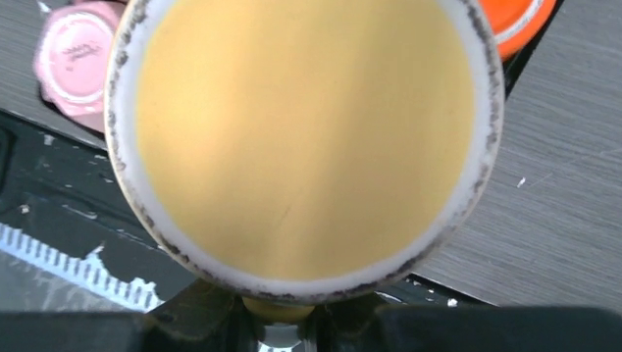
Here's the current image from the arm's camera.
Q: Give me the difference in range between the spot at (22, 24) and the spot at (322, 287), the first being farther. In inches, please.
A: 12.1
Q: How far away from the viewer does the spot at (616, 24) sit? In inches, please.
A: 11.9
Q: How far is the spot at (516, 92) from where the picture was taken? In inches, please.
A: 12.5
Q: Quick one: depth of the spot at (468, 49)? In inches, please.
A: 2.3
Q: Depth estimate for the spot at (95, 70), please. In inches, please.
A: 8.6
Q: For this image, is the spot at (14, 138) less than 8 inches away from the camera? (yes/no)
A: No
